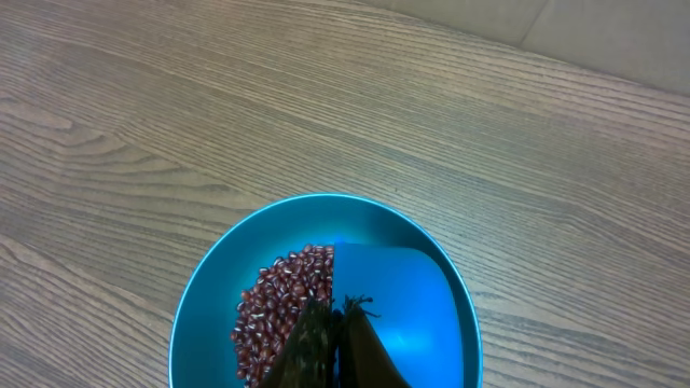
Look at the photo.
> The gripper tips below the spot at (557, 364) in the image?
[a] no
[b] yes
[a]
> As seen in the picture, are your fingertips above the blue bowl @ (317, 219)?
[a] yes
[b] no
[b]
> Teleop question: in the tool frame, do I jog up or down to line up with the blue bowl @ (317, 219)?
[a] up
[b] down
[b]
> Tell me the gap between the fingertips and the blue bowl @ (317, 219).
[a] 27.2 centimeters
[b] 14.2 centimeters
[b]
